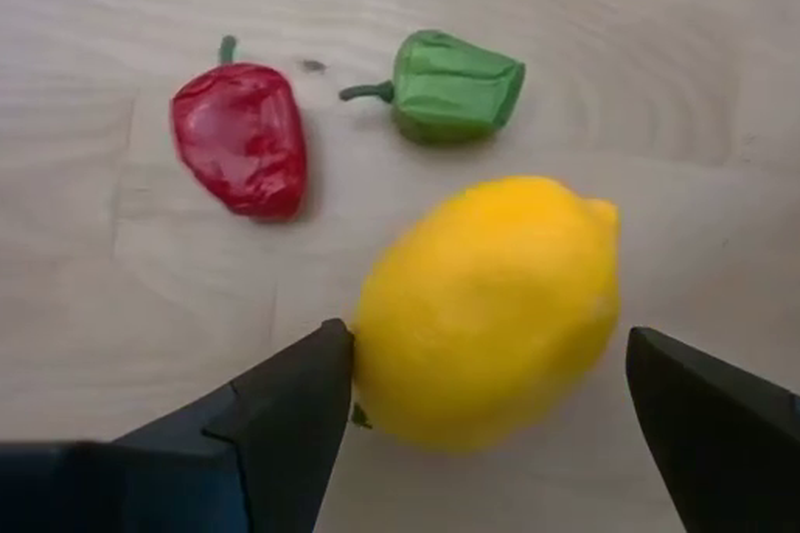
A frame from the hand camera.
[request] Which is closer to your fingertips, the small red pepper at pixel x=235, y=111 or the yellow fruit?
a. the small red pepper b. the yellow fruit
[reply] b.
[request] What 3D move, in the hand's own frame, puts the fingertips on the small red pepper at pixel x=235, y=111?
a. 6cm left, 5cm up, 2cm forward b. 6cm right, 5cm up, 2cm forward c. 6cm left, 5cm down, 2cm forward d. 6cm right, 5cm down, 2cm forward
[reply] a.
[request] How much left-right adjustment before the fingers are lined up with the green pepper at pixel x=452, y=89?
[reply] 1cm left
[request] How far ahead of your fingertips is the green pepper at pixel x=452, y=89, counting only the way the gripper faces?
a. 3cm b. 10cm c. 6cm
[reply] a.
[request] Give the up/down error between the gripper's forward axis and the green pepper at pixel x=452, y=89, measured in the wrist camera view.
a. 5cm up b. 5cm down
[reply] a.
